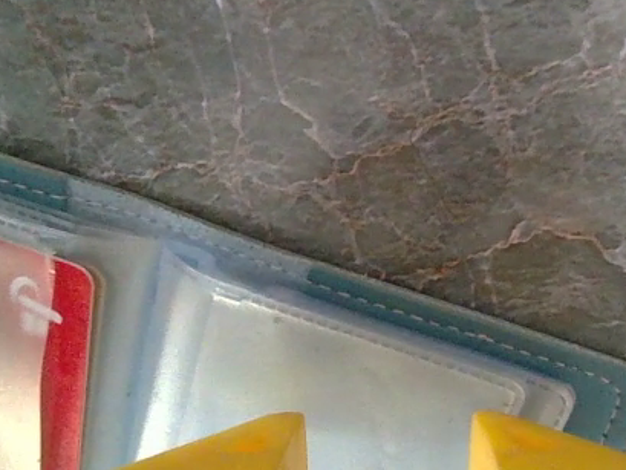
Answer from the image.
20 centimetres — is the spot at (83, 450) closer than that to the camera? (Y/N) Y
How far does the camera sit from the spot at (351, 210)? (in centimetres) approx. 10 centimetres
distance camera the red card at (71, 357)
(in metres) approx. 0.11 metres
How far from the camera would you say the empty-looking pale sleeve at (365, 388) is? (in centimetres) approx. 10 centimetres
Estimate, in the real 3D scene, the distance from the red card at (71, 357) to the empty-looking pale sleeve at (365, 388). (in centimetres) approx. 5 centimetres
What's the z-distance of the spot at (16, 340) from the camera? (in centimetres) approx. 11 centimetres
